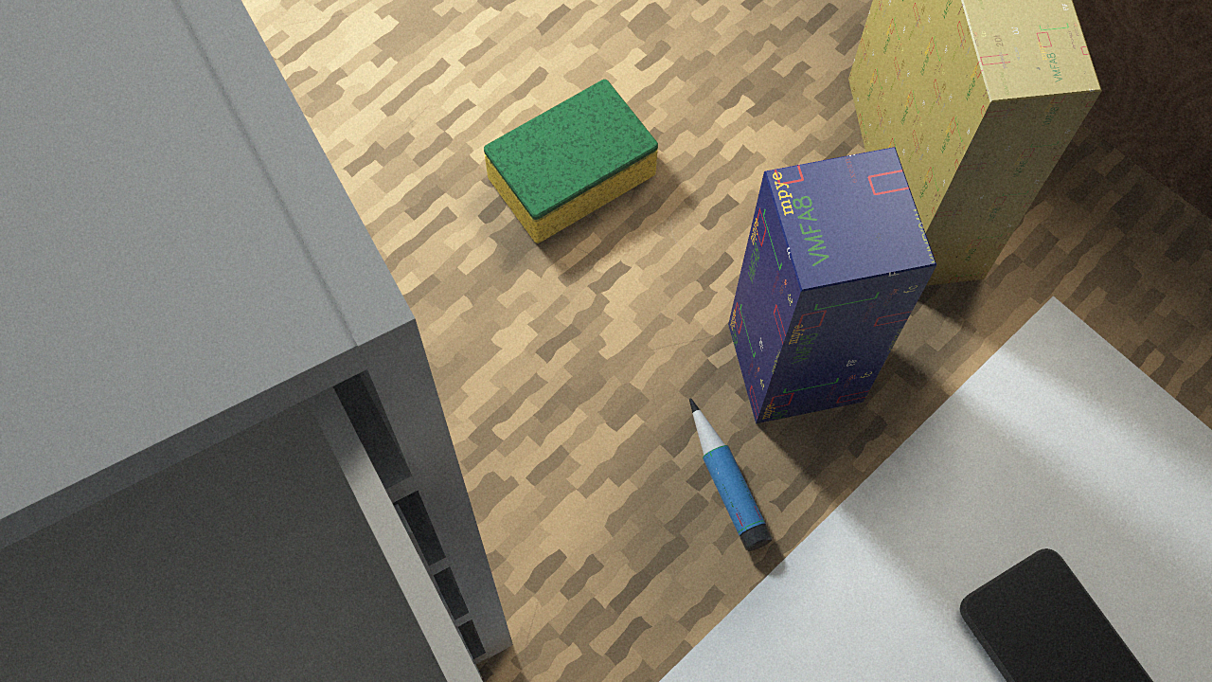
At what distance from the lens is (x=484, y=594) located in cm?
63.2

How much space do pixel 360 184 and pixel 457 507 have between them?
1.458ft

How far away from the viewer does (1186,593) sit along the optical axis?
78.5 cm

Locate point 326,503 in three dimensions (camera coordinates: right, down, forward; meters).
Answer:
(-0.093, 0.054, 0.436)

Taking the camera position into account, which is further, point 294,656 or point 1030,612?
point 1030,612

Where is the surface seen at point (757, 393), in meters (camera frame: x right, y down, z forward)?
(0.093, 0.032, 0.801)

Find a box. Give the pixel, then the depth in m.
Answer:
(972, 112), 0.690 m

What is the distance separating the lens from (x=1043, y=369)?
841 millimetres

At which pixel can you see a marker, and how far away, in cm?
(731, 485), 79.3 cm

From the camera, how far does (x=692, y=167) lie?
90.0 cm

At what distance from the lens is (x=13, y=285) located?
346mm

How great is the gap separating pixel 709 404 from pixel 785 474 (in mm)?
64

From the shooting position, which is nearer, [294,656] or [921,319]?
[294,656]

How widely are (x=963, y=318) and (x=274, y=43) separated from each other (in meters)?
0.515

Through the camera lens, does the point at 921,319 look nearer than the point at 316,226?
No

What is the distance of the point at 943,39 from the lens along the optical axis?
72.3 cm

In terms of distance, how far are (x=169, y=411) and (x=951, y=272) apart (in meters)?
0.619

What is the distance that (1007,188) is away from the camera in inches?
29.65

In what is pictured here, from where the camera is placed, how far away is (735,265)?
2.856 feet
